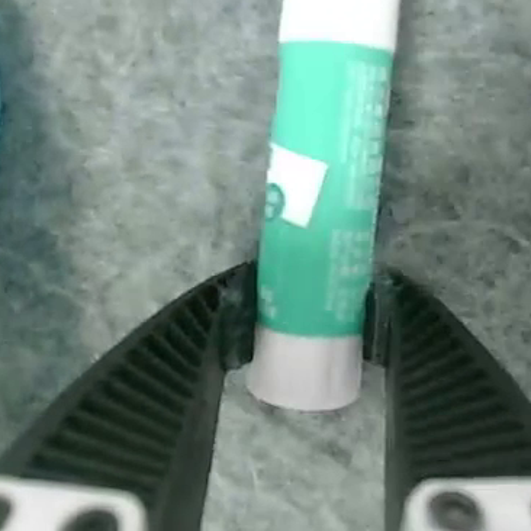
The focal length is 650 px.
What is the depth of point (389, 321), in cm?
11.2
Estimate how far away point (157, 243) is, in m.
0.128
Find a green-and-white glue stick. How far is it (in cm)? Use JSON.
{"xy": [324, 155], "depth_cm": 10.8}
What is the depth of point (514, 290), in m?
0.124
